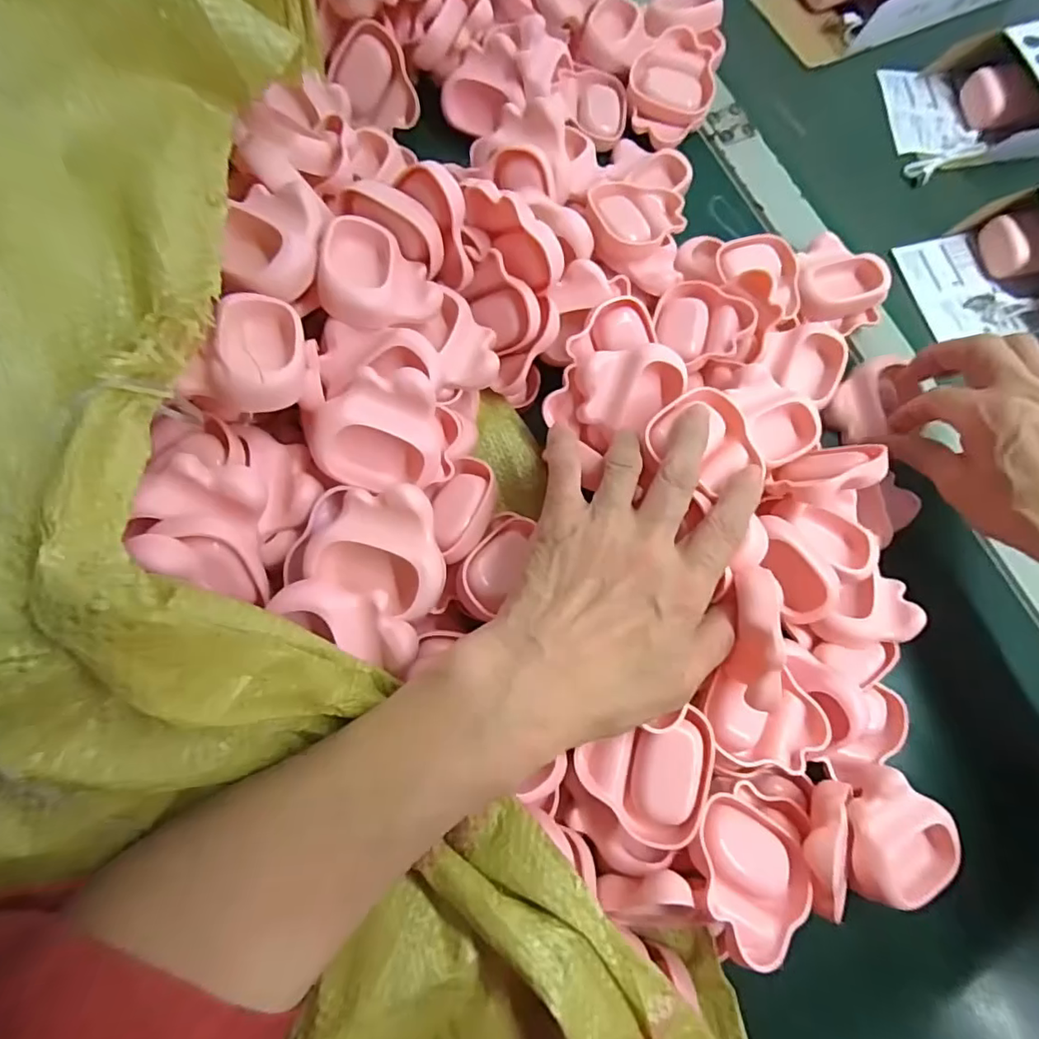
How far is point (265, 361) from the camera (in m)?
0.235
